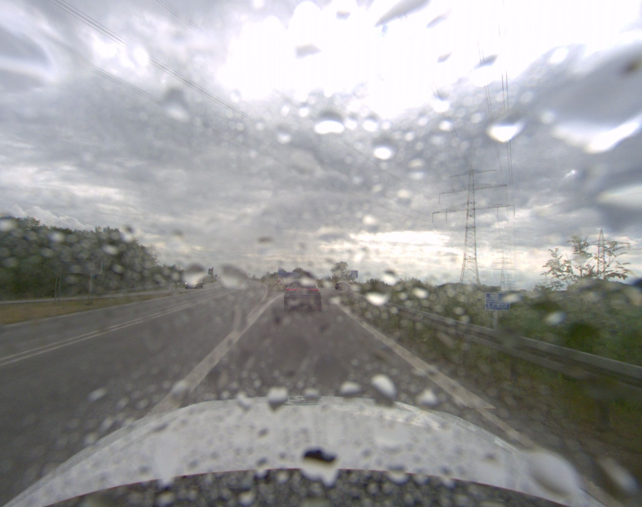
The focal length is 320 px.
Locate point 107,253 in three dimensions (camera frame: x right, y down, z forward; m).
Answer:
(-31.69, -0.02, 43.94)

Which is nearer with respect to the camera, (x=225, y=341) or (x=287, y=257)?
(x=225, y=341)

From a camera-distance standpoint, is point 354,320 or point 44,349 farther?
point 354,320

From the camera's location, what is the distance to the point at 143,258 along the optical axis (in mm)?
54214

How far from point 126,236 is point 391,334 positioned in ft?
188

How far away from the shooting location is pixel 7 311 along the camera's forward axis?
1413 centimetres

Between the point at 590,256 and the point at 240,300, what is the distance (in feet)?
55.5

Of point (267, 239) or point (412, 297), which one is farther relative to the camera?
point (267, 239)

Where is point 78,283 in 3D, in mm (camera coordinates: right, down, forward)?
(-31667, 3856, 38204)

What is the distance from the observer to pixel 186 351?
601 centimetres

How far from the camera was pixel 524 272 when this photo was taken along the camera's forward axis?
6486 millimetres

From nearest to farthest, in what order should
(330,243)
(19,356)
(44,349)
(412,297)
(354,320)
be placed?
(19,356), (44,349), (354,320), (412,297), (330,243)

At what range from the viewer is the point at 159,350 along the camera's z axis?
6307 mm

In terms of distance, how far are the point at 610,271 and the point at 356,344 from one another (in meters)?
5.45

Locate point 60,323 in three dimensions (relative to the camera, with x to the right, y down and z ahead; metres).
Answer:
(-8.87, 2.34, 9.83)

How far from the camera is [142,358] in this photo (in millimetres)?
5432

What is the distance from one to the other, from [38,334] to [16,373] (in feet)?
15.0

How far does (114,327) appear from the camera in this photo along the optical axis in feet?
29.7

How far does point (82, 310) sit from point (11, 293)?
102ft

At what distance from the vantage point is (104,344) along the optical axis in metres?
6.65

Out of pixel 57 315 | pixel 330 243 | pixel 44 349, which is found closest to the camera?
pixel 44 349

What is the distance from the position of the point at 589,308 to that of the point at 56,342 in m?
12.0

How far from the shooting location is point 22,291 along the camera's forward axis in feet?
114
